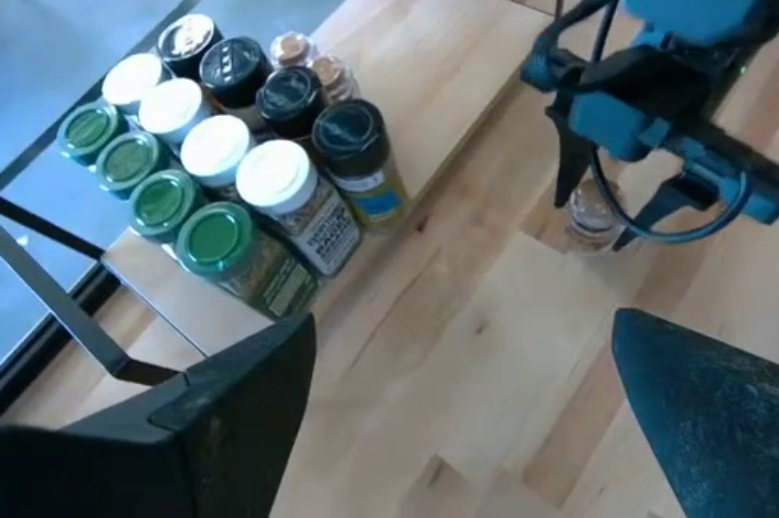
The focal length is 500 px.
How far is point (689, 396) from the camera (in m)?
0.080
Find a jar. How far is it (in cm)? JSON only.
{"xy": [290, 192], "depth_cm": 27.5}
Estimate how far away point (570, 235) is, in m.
0.394
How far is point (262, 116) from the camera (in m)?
0.306
